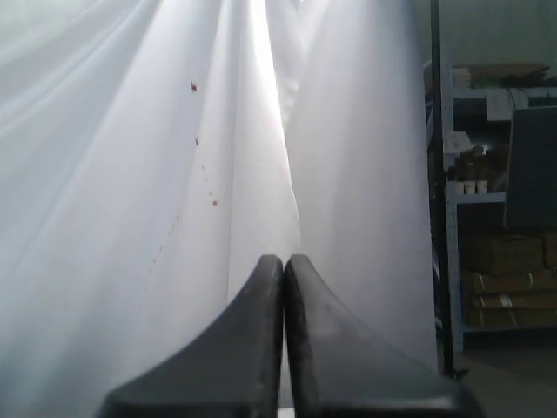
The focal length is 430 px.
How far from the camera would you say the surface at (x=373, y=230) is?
It's roughly 909 millimetres from the lens.
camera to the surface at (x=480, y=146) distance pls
Looks like 2450 millimetres.
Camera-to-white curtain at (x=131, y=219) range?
Somewhere near 840 millimetres.
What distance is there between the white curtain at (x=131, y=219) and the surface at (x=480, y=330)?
approx 2272 millimetres
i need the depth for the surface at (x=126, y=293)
Estimated at 838 millimetres.
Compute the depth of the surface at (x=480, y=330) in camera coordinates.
About 2445 millimetres from the camera.
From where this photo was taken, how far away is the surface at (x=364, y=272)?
Roughly 903 millimetres from the viewpoint.
